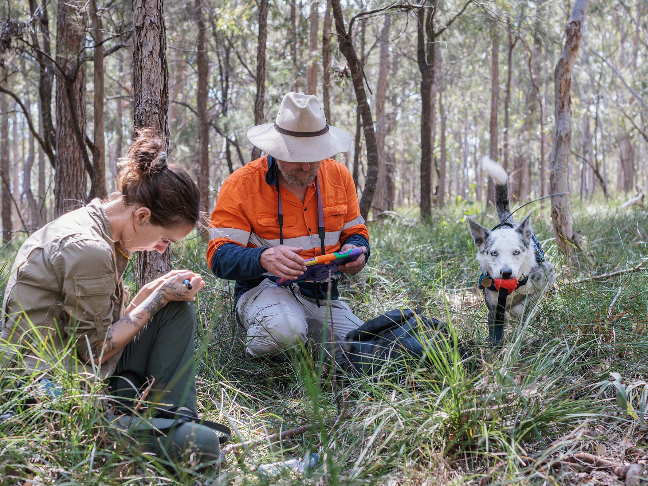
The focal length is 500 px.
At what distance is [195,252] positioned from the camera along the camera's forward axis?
5.27m

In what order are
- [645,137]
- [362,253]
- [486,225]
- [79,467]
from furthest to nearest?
[645,137] > [486,225] > [362,253] > [79,467]

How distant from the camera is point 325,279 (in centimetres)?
335

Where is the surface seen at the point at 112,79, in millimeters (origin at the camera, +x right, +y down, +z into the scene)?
(-4454, -3442, 10534)

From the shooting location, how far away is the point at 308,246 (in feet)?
11.4

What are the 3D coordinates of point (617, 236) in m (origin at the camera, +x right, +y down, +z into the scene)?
(3.15, -0.07, 5.32)

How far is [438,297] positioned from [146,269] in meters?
2.25

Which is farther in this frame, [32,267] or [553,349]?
[553,349]

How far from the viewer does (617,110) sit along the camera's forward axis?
2148 cm

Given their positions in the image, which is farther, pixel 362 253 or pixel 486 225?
pixel 486 225

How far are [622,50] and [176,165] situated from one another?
24.5 metres

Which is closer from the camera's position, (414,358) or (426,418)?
(426,418)

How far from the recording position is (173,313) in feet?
7.87

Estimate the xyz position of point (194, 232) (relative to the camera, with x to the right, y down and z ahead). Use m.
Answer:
(-1.76, -0.15, 6.82)

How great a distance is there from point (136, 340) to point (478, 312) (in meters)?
2.35

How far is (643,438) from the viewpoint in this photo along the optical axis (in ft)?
7.06

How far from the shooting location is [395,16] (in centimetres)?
703

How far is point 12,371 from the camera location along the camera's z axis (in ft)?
6.60

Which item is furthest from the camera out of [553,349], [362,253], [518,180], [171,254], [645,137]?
[518,180]

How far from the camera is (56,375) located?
192 cm

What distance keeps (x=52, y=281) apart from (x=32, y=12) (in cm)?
630

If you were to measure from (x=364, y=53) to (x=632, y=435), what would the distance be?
11559mm

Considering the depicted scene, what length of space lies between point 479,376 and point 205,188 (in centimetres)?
864
